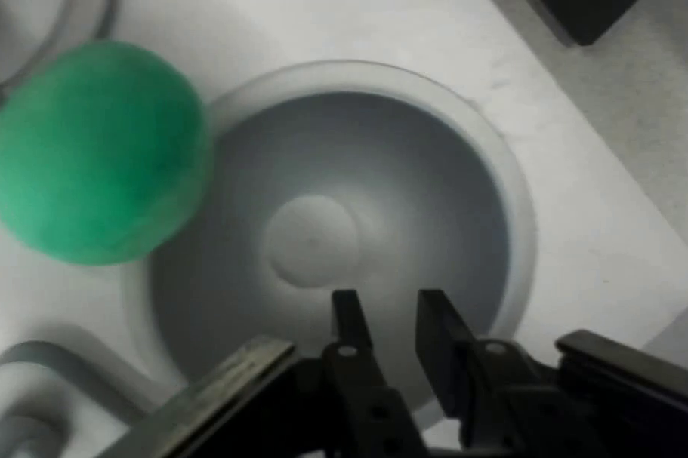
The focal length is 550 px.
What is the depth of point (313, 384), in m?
0.118
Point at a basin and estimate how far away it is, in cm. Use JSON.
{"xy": [367, 201], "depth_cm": 24.4}
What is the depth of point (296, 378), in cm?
11.8
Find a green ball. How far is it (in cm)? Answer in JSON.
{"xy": [98, 138], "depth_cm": 14.7}
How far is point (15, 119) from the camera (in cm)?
15.0
